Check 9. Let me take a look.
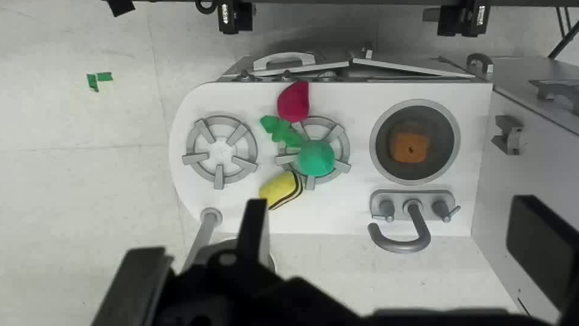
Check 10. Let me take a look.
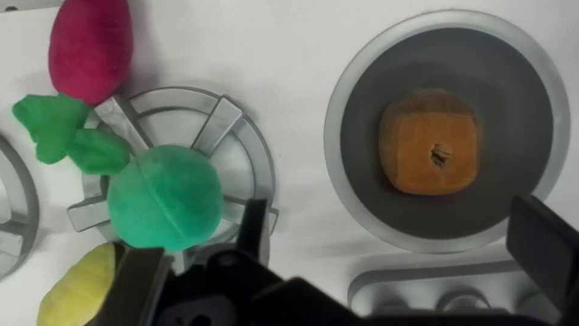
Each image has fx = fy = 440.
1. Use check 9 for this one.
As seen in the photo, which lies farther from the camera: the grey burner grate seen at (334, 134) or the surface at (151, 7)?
surface at (151, 7)
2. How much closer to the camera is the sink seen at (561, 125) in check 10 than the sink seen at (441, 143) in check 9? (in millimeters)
514
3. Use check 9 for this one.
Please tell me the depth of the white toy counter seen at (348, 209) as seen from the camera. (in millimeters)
869
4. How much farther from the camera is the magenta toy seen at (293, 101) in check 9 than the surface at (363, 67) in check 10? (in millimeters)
463
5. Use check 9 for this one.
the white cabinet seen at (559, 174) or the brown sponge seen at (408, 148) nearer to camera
white cabinet
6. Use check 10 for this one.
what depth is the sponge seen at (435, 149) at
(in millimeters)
300
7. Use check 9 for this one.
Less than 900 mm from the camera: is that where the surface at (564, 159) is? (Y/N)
Y
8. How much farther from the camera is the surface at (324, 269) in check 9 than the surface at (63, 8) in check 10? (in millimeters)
1159
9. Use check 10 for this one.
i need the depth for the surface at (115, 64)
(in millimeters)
278
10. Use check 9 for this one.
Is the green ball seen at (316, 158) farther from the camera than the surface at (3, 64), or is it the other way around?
surface at (3, 64)
